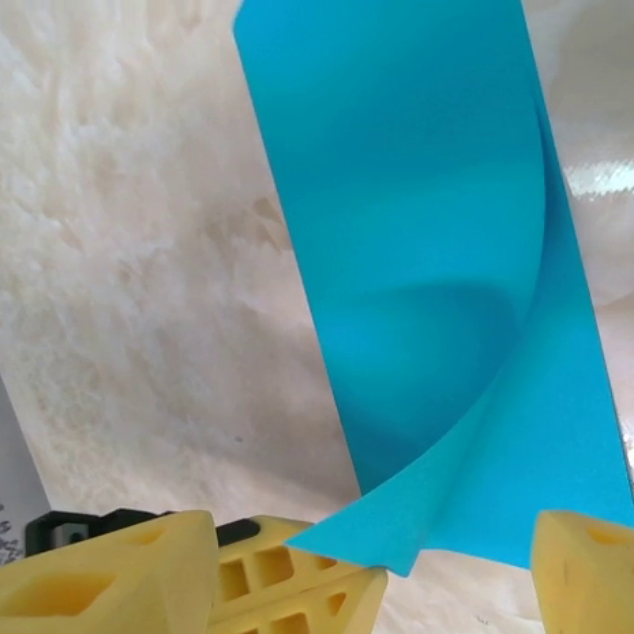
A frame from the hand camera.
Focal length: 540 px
What move in the gripper's own frame would carry the fingertips to the teal paper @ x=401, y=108? Answer in inches. Digits only. Count right and up and forward as positive.

[0.3, 2.5, 3.5]

